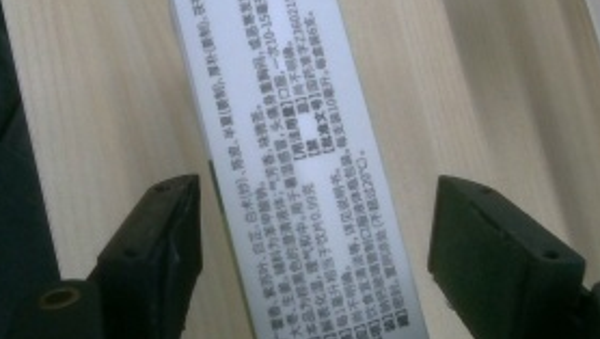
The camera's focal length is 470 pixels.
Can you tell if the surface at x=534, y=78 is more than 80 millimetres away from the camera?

yes

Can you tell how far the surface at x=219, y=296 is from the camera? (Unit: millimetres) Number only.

161

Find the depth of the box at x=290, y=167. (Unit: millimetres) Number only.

75

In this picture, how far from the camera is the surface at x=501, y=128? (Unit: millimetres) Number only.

181

